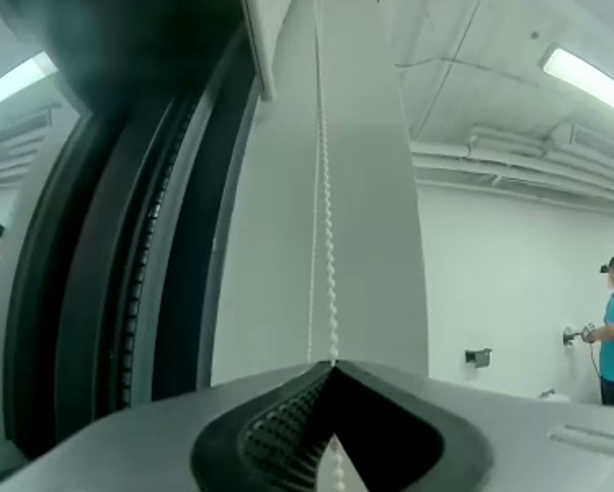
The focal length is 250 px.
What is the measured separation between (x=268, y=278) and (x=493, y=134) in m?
2.244

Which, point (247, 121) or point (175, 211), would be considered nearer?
point (175, 211)

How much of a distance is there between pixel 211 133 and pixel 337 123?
0.559 feet

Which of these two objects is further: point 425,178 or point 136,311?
point 425,178

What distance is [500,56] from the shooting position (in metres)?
1.047

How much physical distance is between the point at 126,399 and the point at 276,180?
0.272m

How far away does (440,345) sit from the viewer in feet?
5.255

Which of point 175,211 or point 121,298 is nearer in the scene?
point 121,298

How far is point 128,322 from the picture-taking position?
0.582ft

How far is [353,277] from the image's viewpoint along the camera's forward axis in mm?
258

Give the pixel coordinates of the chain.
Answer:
(325, 206)

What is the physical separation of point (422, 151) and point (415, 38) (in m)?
0.752

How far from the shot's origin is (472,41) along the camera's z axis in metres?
1.023

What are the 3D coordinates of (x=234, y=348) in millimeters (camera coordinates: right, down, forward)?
(-77, 107, 244)

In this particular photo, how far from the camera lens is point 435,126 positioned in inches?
67.89

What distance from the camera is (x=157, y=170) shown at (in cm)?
21.7

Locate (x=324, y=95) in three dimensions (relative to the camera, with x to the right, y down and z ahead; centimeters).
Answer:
(2.3, -23.4, 34.7)

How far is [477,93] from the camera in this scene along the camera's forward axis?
4.457ft
